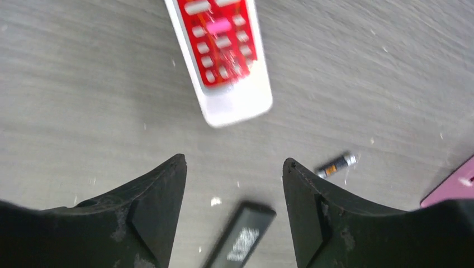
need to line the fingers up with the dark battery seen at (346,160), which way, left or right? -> right
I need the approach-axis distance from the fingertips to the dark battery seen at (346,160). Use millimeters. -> 52 millimeters
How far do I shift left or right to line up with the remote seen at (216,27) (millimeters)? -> 11 millimeters to the left
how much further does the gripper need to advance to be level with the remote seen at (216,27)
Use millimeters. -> 67 millimeters
